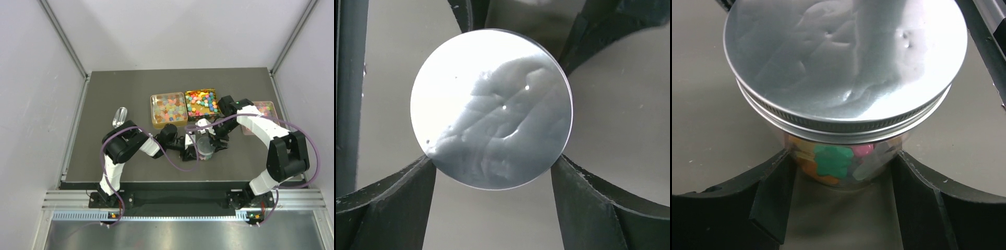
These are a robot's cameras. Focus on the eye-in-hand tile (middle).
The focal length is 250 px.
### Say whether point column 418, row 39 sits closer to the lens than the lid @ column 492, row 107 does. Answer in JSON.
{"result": false}

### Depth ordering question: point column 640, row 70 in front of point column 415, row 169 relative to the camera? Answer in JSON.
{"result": false}

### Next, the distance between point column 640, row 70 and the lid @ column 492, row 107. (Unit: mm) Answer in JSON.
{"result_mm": 151}

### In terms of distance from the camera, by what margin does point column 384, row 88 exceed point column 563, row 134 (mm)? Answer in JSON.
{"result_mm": 107}

